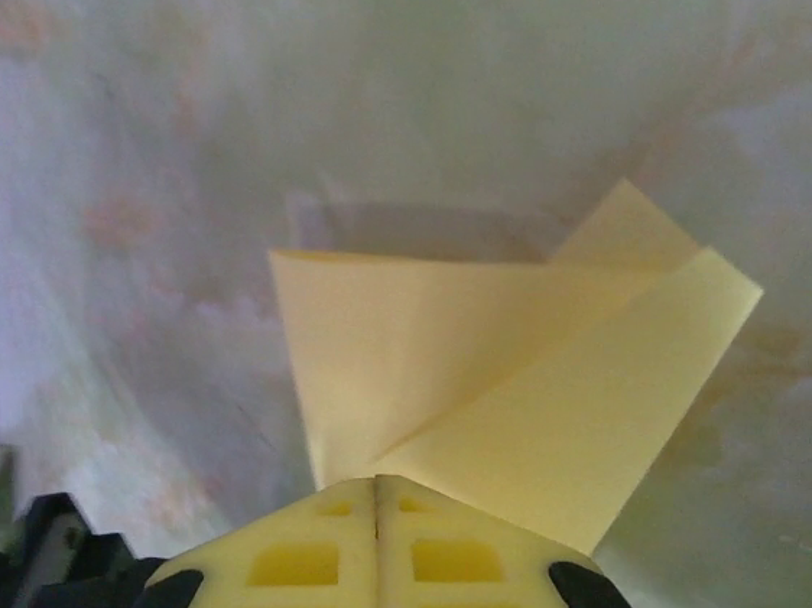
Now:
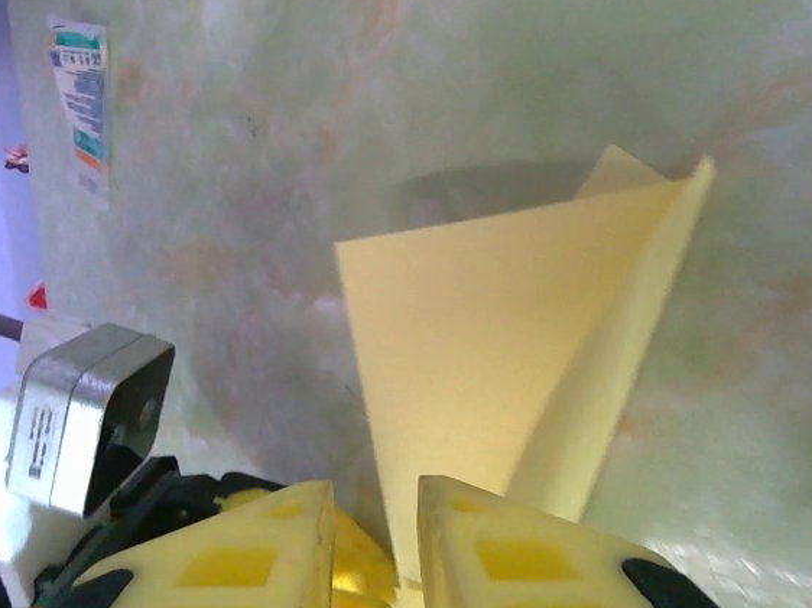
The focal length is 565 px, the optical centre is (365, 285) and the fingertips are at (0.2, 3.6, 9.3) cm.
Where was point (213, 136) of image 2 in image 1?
[69, 96]
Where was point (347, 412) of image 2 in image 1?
[244, 435]
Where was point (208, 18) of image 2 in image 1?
out of view
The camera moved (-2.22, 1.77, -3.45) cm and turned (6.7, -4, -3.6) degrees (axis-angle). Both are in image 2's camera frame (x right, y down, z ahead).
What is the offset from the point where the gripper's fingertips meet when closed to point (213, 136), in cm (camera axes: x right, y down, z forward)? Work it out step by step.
Match in image 1: (69, 96)
Lens distortion: small
Without the rotation = (69, 96) rotated by (-6.7, 4, 3.6) degrees = (136, 156)
Disparity in x = 136 − 213 = -77 px
Pixels from centre = 136 − 365 = -229 px
Depth = (focal length × move right − pixels from centre × move ahead) ÷ disparity = (565 × (-2.22) − (-229) × (-3.45)) ÷ (-77) = (-1254.3 − 790.05) ÷ (-77) = -2044.35 ÷ (-77) = 26.5 cm
Right of the camera = (x − centre x) × depth ÷ focal length = (213 − 365) × 26.5 ÷ 565 = -7.1 cm
Down from the camera = (y − centre y) × depth ÷ focal length = (136 − 285) × 26.5 ÷ 565 = -7.0 cm
Offset = (right, down, depth) − fingertips = (-7.1, -7.0, 26.5) − (0.2, 3.6, 9.3) = (-7.3, -10.6, 17.2) cm
Between the fingers? no
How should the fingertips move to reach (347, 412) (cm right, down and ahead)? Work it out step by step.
Match in image 1: (244, 435)
Lens distortion: small
Without the rotation = (244, 435) rotated by (-6.7, 4, 3.6) degrees = (269, 499)
Disparity in y = 499 − 412 = 87 px
Pixels from centre = 499 − 285 = 214 px
Depth = (focal length × move down − pixels from centre × move ahead) ÷ disparity = (565 × 1.77 − 214 × (-3.45)) ÷ 87 = (1000.05 − (-738.3)) ÷ 87 = 1738.35 ÷ 87 = 20.0 cm
Right of the camera = (x − centre x) × depth ÷ focal length = (347 − 365) × 20.0 ÷ 565 = -0.6 cm
Down from the camera = (y − centre y) × depth ÷ focal length = (412 − 285) × 20.0 ÷ 565 = 4.5 cm
Offset = (right, down, depth) − fingertips = (-0.6, 4.5, 20.0) − (0.2, 3.6, 9.3) = (-0.8, 0.9, 10.7) cm
Between the fingers? no
